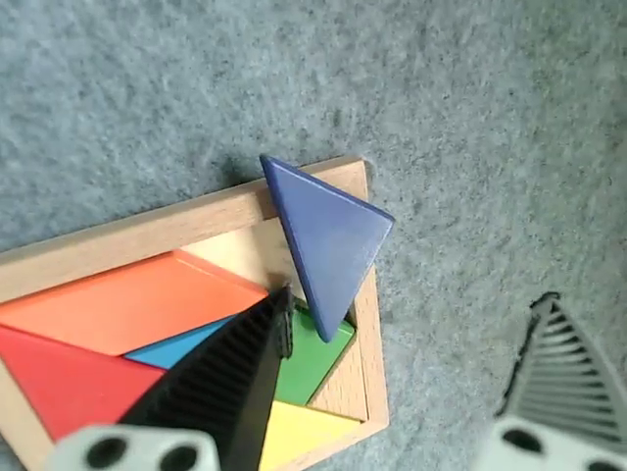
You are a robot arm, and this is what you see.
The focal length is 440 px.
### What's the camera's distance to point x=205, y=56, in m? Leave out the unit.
0.12

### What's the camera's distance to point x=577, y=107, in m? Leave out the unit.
0.18

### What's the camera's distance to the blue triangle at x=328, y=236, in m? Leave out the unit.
0.13

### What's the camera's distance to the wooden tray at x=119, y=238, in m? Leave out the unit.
0.11

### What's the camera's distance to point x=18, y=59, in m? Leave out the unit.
0.10

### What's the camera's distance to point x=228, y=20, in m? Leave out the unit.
0.11

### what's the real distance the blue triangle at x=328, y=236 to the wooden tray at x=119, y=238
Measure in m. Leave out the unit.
0.06

